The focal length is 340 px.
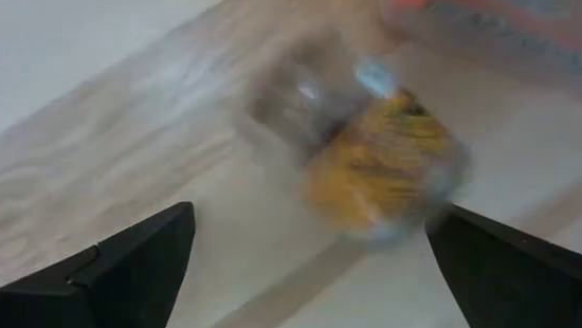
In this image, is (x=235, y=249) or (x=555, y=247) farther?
(x=235, y=249)

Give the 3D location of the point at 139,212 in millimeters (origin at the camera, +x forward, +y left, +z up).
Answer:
(115, 51, -16)

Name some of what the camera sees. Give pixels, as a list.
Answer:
- small jar (367, 159)

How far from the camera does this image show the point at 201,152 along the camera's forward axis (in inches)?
4.63

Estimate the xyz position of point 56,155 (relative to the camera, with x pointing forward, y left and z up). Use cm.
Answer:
(11.3, 7.9, 0.3)

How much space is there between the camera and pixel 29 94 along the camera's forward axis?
0.369 ft

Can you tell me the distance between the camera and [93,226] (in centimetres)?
11.3

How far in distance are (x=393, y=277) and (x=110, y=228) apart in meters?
0.099

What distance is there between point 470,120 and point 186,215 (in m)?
0.107

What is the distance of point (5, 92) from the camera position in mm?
112

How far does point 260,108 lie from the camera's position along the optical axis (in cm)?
12.0

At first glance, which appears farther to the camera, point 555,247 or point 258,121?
point 258,121

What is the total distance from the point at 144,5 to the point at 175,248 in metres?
0.085

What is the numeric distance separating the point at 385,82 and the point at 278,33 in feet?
0.140

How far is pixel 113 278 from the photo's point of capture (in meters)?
0.063

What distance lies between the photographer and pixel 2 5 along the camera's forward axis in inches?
4.43

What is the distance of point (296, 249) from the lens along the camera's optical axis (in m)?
0.120
